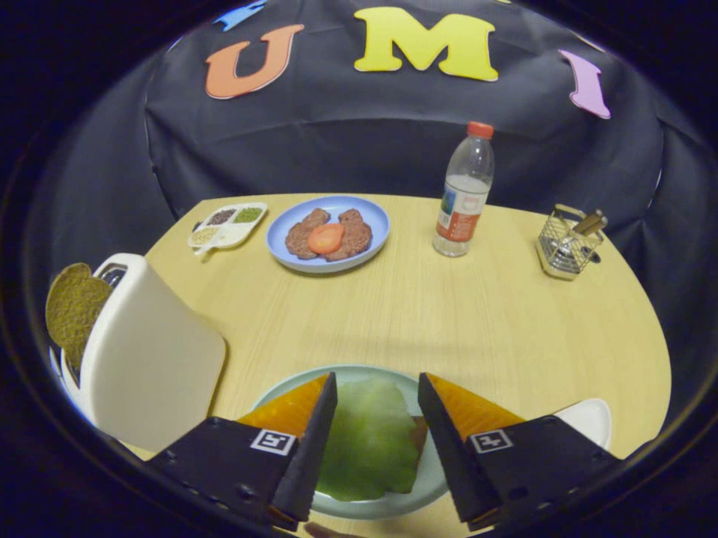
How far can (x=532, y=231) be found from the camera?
41.3cm

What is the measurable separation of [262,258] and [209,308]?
13.7cm

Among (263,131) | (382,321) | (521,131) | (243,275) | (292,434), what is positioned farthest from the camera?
(263,131)

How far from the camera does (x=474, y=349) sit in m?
0.240

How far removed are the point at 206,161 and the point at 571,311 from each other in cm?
99.8

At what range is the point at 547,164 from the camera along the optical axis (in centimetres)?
45.9

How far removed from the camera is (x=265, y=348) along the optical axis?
25.7 cm

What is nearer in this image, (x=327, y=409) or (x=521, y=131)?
(x=327, y=409)

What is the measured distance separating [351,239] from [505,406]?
1.123 ft

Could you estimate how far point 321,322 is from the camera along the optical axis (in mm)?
287

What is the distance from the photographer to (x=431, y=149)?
1.742 ft

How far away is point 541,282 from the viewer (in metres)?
0.308

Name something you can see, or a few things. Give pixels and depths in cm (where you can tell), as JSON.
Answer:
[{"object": "water bottle", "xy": [465, 194]}, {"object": "pale green plate", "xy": [375, 509]}, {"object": "leafy greens", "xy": [367, 440]}, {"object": "wire basket", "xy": [567, 246]}, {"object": "white tray", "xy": [591, 418]}, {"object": "blue plate", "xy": [375, 224], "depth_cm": 41.6}]

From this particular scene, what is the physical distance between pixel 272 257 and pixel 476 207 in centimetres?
33.2

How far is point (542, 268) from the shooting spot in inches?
13.04

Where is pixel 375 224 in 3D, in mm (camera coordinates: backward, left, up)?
(-416, -29, 90)

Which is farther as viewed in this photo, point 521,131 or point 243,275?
point 521,131

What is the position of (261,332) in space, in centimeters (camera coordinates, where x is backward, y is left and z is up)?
(-27.6, 12.4, -9.1)
